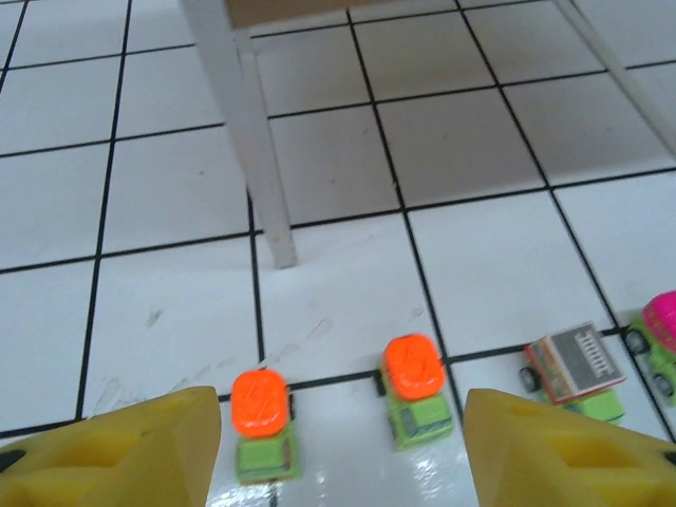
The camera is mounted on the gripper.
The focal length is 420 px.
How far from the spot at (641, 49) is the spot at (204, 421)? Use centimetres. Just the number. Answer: 42.8
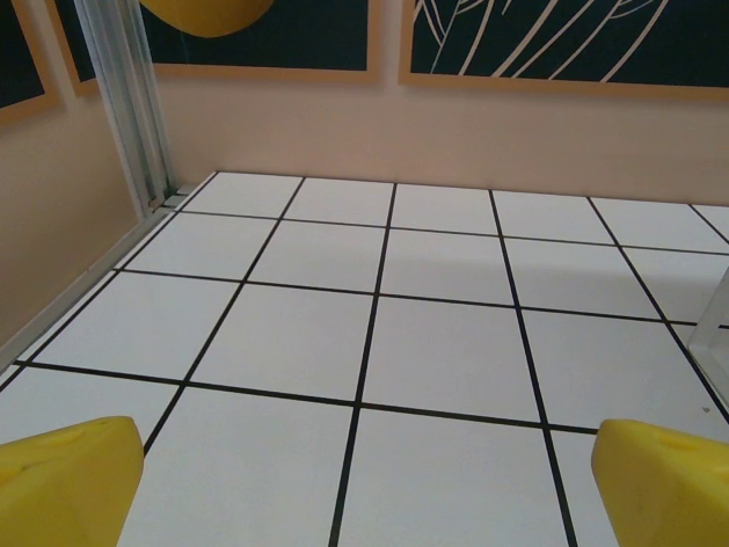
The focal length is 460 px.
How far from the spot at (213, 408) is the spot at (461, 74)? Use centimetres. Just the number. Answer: 36.2
